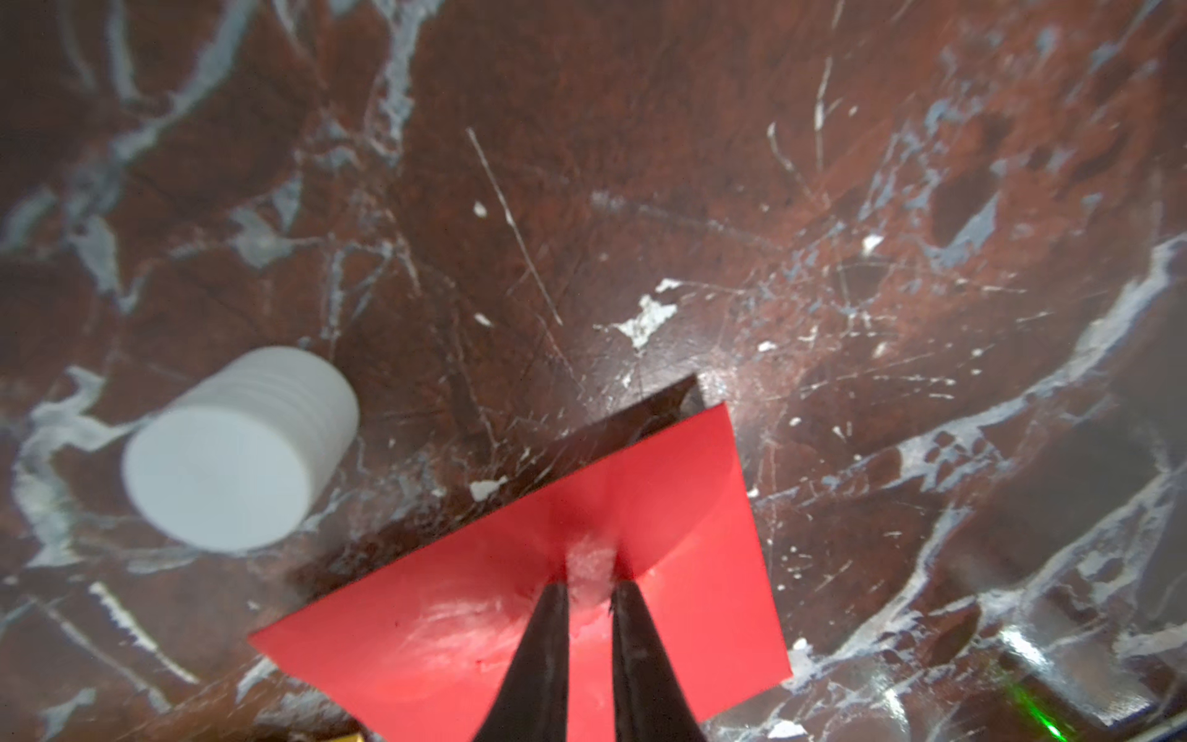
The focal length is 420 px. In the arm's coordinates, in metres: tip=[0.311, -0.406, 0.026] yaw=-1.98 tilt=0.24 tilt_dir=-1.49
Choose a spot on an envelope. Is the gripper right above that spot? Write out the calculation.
Envelope: pixel (488, 616)
Where the gripper would land: (585, 581)
Gap right in the image ≈ -0.024 m
Gap up in the image ≈ -0.006 m
Image right, in the arm's axes = (cos(yaw), sin(yaw)) = (cos(-1.98), sin(-1.98)) = (-0.398, -0.917)
Image up, in the arm's axes = (-sin(yaw), cos(yaw)) = (0.917, -0.398)
Move = gap right × image right + gap up × image up = -0.024 × (-0.398, -0.917) + (-0.006) × (0.917, -0.398) = (0.004, 0.024) m
Goal = tip + move = (0.311, -0.406) + (0.004, 0.024) = (0.315, -0.382) m
Distance to move = √(0.004² + 0.024²) = 0.024 m
Lined up (within 0.02 m)? 0.024 ≥ 0.02, so no
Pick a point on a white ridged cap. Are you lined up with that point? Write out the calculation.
White ridged cap: pixel (238, 449)
Where the gripper would land: (585, 581)
Gap right in the image ≈ -0.052 m
Gap up in the image ≈ 0.050 m
Image right, in the arm's axes = (cos(yaw), sin(yaw)) = (cos(-1.98), sin(-1.98)) = (-0.398, -0.917)
Image up, in the arm's axes = (-sin(yaw), cos(yaw)) = (0.917, -0.398)
Move = gap right × image right + gap up × image up = -0.052 × (-0.398, -0.917) + 0.050 × (0.917, -0.398) = (0.067, 0.028) m
Goal = tip + move = (0.311, -0.406) + (0.067, 0.028) = (0.378, -0.378) m
Distance to move = √(0.067² + 0.028²) = 0.073 m
Lined up (within 0.02 m)? 0.073 ≥ 0.02, so no
